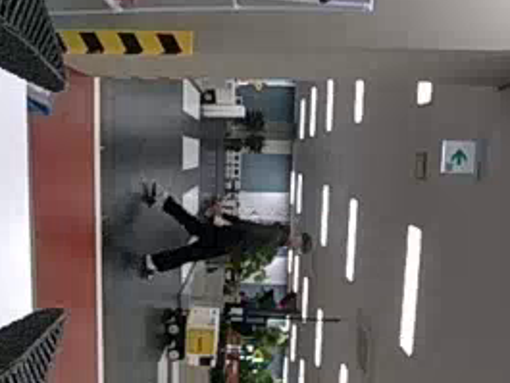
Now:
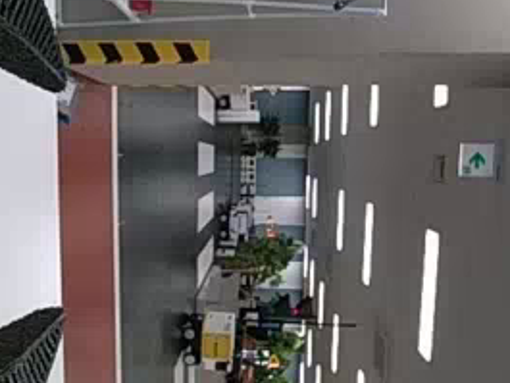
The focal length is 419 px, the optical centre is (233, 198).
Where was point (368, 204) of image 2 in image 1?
[352, 201]
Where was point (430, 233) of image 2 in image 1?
[412, 230]
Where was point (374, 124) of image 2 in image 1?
[358, 120]
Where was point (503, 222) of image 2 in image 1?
[484, 218]
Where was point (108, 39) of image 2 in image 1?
[90, 28]
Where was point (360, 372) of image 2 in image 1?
[343, 366]
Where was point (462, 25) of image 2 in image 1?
[448, 22]
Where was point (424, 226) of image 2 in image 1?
[406, 222]
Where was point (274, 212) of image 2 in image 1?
[258, 208]
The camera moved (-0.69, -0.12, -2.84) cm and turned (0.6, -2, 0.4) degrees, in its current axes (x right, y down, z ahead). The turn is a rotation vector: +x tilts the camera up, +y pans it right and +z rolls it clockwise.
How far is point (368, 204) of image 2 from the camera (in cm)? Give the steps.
Match in image 1: (352, 201)
Lens distortion: small
With the camera's turn undone = (352, 201) rotated by (-0.6, 2, -0.4) degrees = (368, 205)
Disparity in y = 205 - 204 = 1 px, too small to triangulate
Depth ≈ 648.5 cm
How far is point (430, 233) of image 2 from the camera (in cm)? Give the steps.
Match in image 1: (412, 230)
Lens distortion: small
With the camera's turn undone = (412, 230) rotated by (-0.6, 2, -0.4) degrees = (430, 234)
Disparity in y = 234 - 233 = 1 px, too small to triangulate
Depth ≈ 402.2 cm
